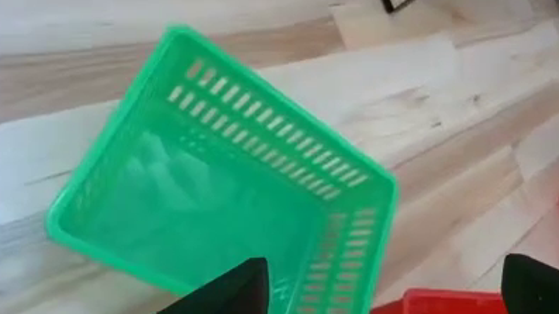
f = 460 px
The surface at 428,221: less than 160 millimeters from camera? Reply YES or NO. NO.
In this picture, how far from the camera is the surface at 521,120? 48.9 centimeters.
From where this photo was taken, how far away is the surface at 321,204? 30.5 centimeters.
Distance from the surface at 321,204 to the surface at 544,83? 40.8 centimeters.
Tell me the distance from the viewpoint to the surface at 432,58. 42.8 centimeters.
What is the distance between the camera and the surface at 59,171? 23.6 centimeters.
